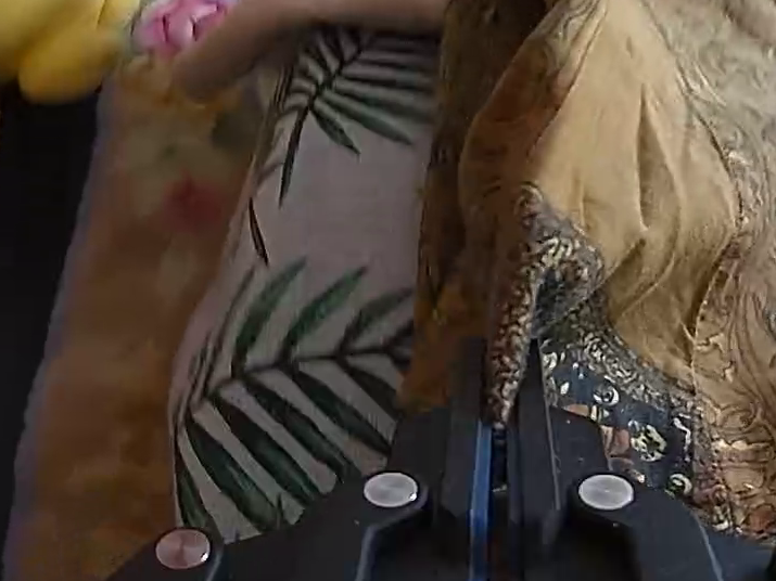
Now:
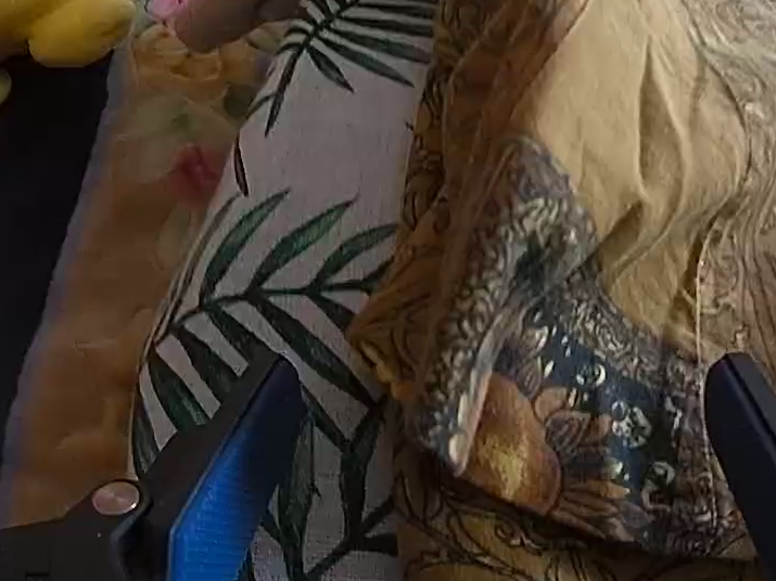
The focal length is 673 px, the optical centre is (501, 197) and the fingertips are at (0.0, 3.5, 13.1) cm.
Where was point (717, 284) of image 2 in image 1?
[713, 322]
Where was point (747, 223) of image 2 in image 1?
[750, 263]
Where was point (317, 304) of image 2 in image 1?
[344, 369]
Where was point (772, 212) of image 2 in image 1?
[768, 252]
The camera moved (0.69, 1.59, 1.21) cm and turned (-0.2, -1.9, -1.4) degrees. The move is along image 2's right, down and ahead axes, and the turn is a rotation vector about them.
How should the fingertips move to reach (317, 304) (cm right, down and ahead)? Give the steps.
Same point in image 1: (344, 369)
Lens distortion: small
With the camera's turn undone = (344, 369) rotated by (0.2, 1.9, 1.4) degrees = (363, 362)
Shift in y = 362 - 304 = 58 px
Pixels from centre = 362 - 197 = 165 px
Depth = (focal length × move down - pixels from centre × move ahead) / shift = (673 × 1.59 - 165 × 1.21) / 58 = (1070.07 - 199.65) / 58 = 870.42 / 58 = 15.0 cm
Right of the camera ≈ -4.3 cm
Down from the camera ≈ 2.5 cm
From the fingertips = (right, down, depth) - fingertips = (-4.3, 2.5, 15.0) - (0.0, 3.5, 13.1) = (-4.3, -1.0, 1.9) cm
Would closing now pinch that exact spot? no
